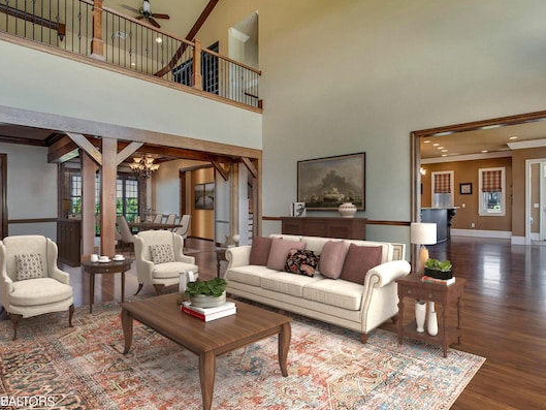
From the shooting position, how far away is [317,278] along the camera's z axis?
12.1 feet

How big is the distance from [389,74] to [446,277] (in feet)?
13.6

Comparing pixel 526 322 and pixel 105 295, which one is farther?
pixel 105 295

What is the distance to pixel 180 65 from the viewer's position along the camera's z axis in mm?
10206

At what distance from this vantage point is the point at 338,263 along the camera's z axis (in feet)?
11.8

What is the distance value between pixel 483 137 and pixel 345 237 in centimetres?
549

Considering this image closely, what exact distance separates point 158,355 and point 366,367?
5.45 feet

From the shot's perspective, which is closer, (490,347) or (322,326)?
(490,347)

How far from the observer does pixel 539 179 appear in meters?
9.26

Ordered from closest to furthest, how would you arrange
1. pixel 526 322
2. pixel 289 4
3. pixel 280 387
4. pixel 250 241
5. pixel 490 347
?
1. pixel 280 387
2. pixel 490 347
3. pixel 526 322
4. pixel 289 4
5. pixel 250 241

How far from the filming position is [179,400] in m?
2.17

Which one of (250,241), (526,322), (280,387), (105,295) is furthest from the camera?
(250,241)

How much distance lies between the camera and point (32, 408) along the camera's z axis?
6.99 ft

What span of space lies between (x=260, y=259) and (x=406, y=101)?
3599 mm

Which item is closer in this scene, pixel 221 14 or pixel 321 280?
pixel 321 280

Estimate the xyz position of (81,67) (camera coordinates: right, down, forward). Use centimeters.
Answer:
(-297, -214, 537)

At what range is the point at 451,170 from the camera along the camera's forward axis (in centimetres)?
1191

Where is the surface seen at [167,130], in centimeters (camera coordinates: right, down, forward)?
(-193, -137, 630)

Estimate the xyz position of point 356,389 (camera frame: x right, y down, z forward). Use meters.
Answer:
(0.56, 1.23, 2.23)

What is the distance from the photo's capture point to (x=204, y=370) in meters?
1.97

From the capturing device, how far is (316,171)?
685 cm

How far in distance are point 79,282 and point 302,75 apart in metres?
5.66

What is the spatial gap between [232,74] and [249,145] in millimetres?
2118
